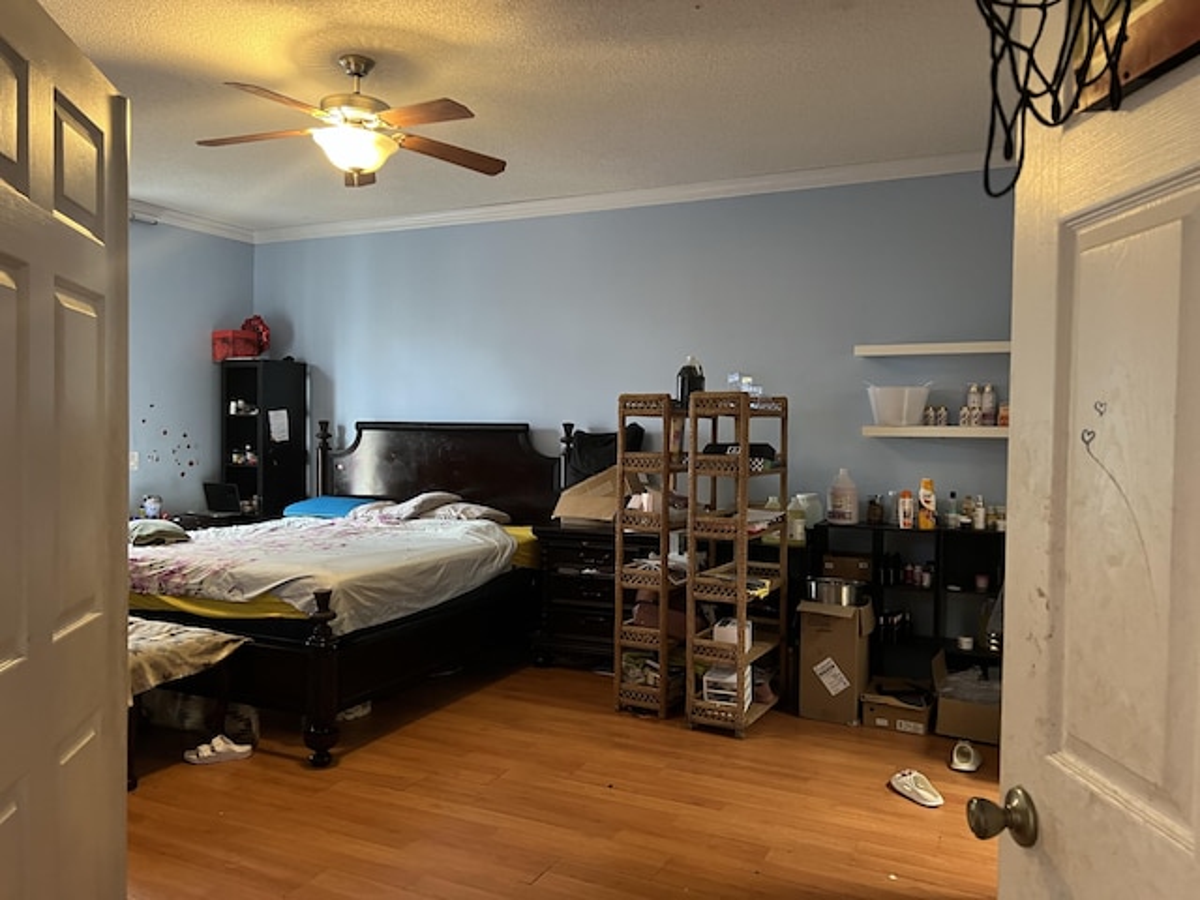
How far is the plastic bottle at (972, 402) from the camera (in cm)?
428.1
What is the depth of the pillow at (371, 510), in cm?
527.7
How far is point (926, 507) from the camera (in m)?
4.28
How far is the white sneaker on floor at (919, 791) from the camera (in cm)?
326.2
